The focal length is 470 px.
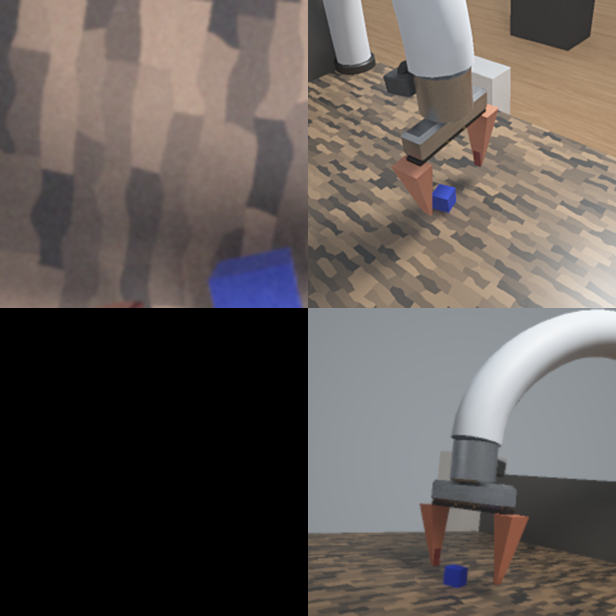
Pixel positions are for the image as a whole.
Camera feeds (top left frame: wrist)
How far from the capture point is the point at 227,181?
15.9 centimetres

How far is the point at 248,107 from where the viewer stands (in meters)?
0.16

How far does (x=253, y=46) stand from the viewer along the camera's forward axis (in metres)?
0.16

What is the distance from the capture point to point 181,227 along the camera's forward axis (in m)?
0.16

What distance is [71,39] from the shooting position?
0.566ft

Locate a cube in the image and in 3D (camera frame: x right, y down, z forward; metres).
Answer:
(257, 303), at (0.029, 0.043, 0.132)
